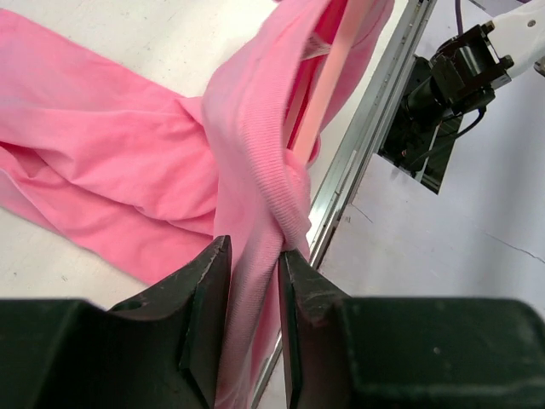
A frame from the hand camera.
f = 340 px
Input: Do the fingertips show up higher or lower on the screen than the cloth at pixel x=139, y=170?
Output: The fingertips are lower in the picture.
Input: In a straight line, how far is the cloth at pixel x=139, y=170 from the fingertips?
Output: Around 26.0 cm, I'd say.
